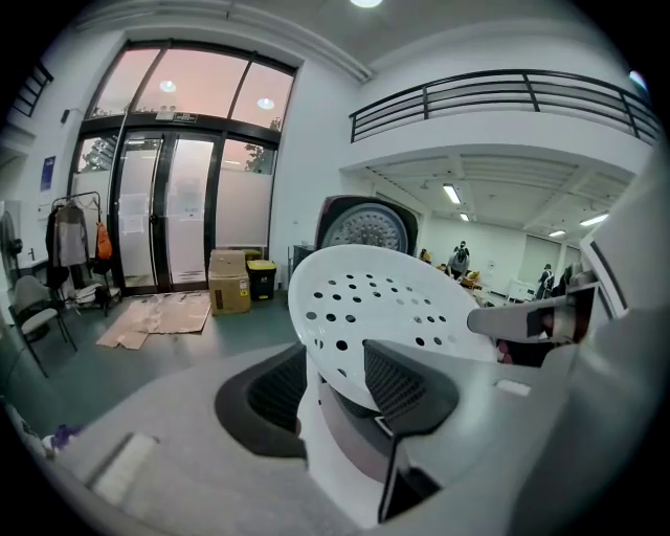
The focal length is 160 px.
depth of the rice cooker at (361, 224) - 0.33 m.
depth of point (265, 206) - 2.46 m.
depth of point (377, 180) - 3.50 m.
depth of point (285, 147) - 2.10 m.
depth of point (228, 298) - 1.67 m.
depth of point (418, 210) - 5.11 m.
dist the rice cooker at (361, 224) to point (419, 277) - 0.20 m.
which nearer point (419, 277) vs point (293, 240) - Point (419, 277).
